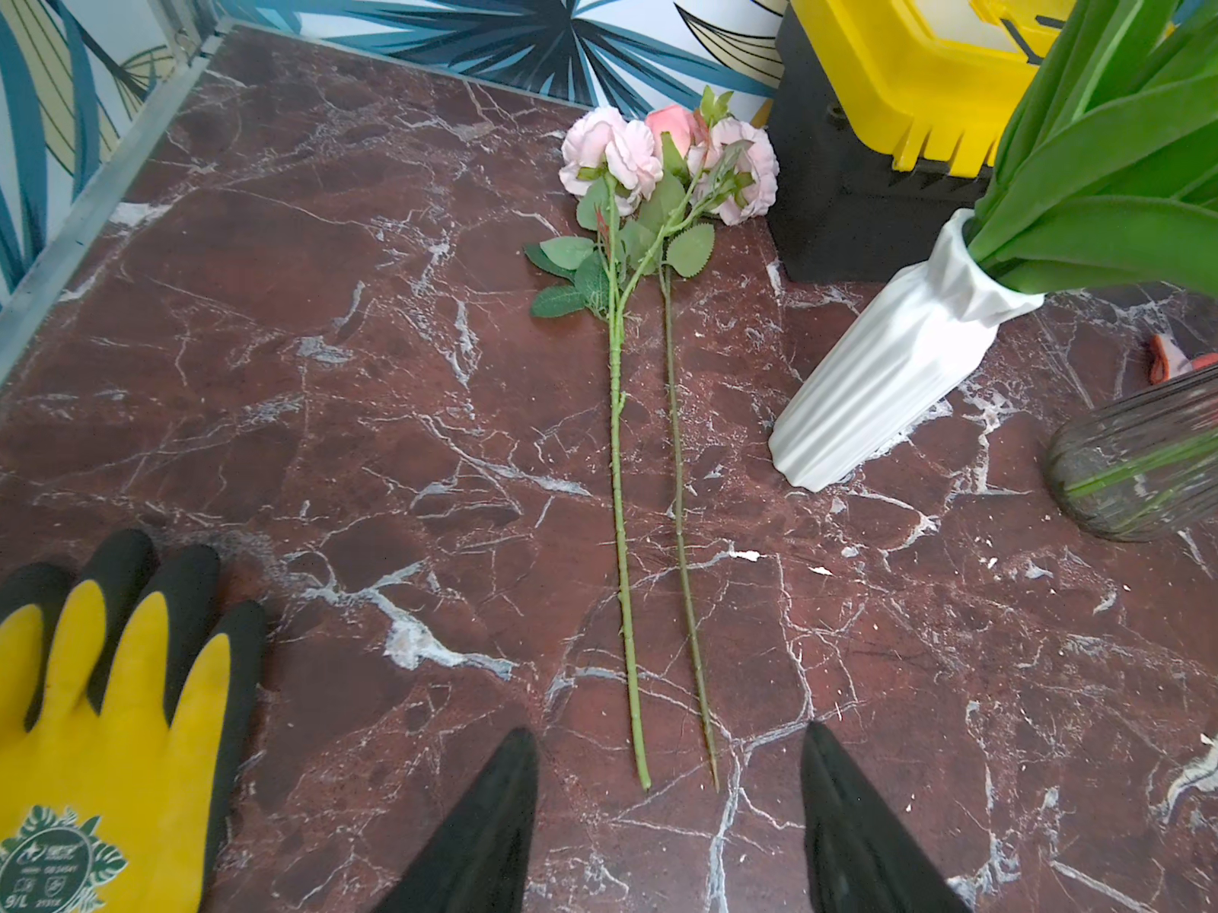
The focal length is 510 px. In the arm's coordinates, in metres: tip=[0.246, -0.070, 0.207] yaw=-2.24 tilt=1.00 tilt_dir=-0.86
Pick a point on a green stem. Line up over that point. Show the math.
Green stem: pixel (691, 619)
Spot straight below the gripper: (557, 750)
Offset right in the picture ≈ 0.072 m
Offset up in the picture ≈ 0.064 m
Picture right, in the arm's axes = (cos(yaw), sin(yaw)) = (cos(-2.24), sin(-2.24)) = (-0.620, -0.784)
Picture up, in the arm's axes = (-sin(yaw), cos(yaw)) = (0.784, -0.620)
Move = offset right × picture right + offset up × picture up = 0.072 × (-0.620, -0.784) + 0.064 × (0.784, -0.620) = (0.006, -0.096) m
New position = tip + move = (0.246, -0.070) + (0.006, -0.096) = (0.252, -0.166) m
Length of the move = √(0.006² + (-0.096)²) = 0.096 m
Lined up already (within 0.02 m)? 0.096 ≥ 0.02, so no
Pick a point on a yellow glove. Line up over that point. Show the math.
Yellow glove: pixel (87, 771)
Spot straight below the gripper: (557, 750)
Offset right in the picture ≈ -0.188 m
Offset up in the picture ≈ -0.007 m
Picture right, in the arm's axes = (cos(yaw), sin(yaw)) = (cos(-2.24), sin(-2.24)) = (-0.620, -0.784)
Picture up, in the arm's axes = (-sin(yaw), cos(yaw)) = (0.784, -0.620)
Move = offset right × picture right + offset up × picture up = -0.188 × (-0.620, -0.784) + (-0.007) × (0.784, -0.620) = (0.111, 0.152) m
New position = tip + move = (0.246, -0.070) + (0.111, 0.152) = (0.357, 0.082) m
Length of the move = √(0.111² + 0.152²) = 0.188 m
Lined up already (within 0.02 m)? 0.188 ≥ 0.02, so no
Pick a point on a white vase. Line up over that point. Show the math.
White vase: pixel (919, 337)
Spot straight below the gripper: (557, 750)
Offset right in the picture ≈ 0.135 m
Offset up in the picture ≈ 0.158 m
Picture right, in the arm's axes = (cos(yaw), sin(yaw)) = (cos(-2.24), sin(-2.24)) = (-0.620, -0.784)
Picture up, in the arm's axes = (-sin(yaw), cos(yaw)) = (0.784, -0.620)
Move = offset right × picture right + offset up × picture up = 0.135 × (-0.620, -0.784) + 0.158 × (0.784, -0.620) = (0.040, -0.204) m
New position = tip + move = (0.246, -0.070) + (0.040, -0.204) = (0.286, -0.274) m
Length of the move = √(0.040² + (-0.204)²) = 0.208 m
Lined up already (within 0.02 m)? 0.208 ≥ 0.02, so no
